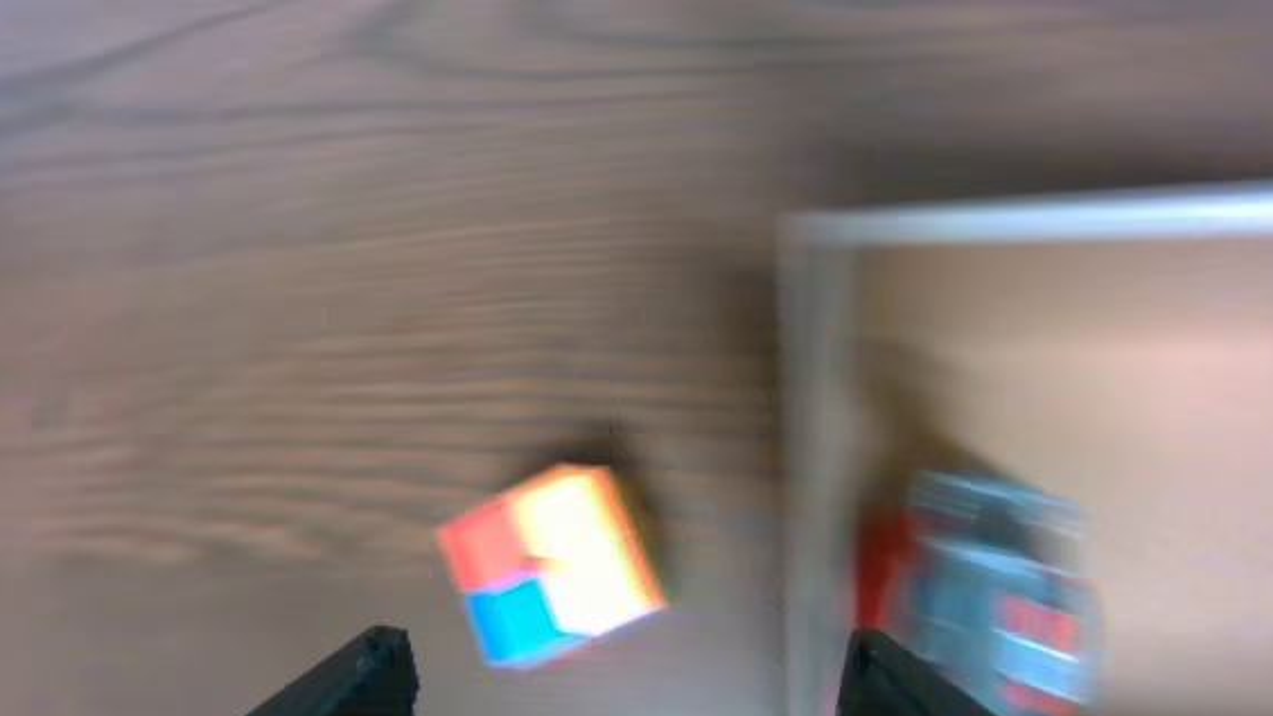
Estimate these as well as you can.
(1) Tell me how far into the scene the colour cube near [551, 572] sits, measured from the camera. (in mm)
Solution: Close to 230 millimetres.
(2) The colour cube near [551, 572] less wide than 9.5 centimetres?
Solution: Yes
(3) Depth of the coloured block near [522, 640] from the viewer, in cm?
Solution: That's 22.7 centimetres.
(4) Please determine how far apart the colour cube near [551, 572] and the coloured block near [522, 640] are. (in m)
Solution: Looks like 0.022 metres.
